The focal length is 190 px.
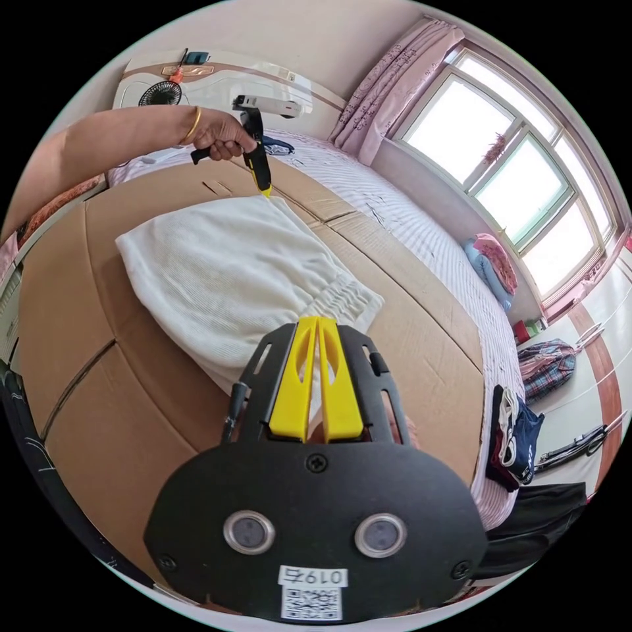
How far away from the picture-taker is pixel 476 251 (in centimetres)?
147.1

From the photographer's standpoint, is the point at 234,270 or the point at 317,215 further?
the point at 317,215

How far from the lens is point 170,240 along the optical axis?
0.788ft

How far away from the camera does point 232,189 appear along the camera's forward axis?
48.4 centimetres

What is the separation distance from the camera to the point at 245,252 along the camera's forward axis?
29.2 centimetres

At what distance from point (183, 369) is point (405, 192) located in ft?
9.314

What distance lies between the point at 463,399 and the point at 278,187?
0.961 meters

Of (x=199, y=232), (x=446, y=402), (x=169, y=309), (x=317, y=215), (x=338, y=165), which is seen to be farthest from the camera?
(x=338, y=165)

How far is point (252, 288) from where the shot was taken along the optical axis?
26.2cm

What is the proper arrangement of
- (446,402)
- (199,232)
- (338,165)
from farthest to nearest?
(338,165)
(446,402)
(199,232)

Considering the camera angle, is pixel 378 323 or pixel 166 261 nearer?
pixel 166 261

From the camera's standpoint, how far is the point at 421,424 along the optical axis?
332 mm

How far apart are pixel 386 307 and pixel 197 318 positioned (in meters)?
0.419

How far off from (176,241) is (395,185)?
2.715 metres

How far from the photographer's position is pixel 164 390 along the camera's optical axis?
0.199 meters

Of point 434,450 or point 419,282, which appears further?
point 419,282

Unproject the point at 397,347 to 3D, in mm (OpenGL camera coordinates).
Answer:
(189, -59, -411)

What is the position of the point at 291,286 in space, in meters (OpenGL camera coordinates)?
(-0.043, 0.058, -0.298)

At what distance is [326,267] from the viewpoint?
34.8 centimetres

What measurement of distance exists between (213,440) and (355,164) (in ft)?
7.998

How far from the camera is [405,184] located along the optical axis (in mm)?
1904

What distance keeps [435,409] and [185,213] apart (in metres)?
0.697

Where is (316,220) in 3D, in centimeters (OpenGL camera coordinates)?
(-0.4, 32.4, -54.5)
